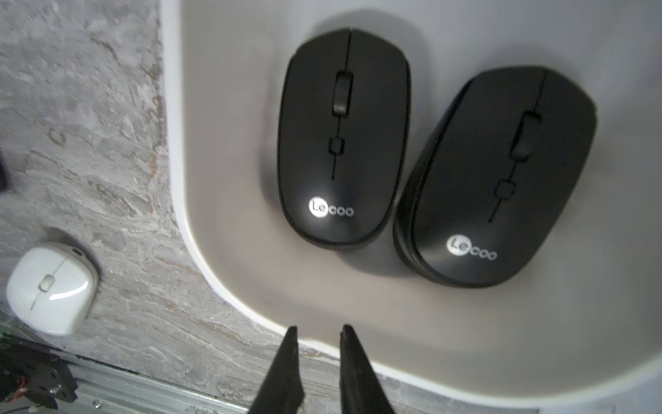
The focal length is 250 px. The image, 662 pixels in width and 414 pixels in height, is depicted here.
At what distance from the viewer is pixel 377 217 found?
109mm

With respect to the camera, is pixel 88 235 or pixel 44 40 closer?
pixel 44 40

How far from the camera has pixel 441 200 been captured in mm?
101

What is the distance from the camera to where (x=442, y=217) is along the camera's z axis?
4.13 inches

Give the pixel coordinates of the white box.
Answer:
[225, 100]

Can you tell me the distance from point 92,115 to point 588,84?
26.7 cm

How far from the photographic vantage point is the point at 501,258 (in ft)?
0.352

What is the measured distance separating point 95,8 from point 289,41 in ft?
0.363

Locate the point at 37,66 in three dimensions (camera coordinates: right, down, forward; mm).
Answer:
(-182, -81, 142)

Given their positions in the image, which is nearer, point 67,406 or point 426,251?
point 426,251

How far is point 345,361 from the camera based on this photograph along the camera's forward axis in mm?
84

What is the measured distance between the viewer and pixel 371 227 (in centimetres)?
11.1

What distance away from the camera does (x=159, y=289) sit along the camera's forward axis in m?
0.205

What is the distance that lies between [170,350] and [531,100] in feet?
1.041

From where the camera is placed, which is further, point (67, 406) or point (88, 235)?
point (67, 406)

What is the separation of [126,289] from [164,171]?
127mm

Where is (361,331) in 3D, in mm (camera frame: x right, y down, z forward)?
(14, 55, 120)

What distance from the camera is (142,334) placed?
0.765 feet
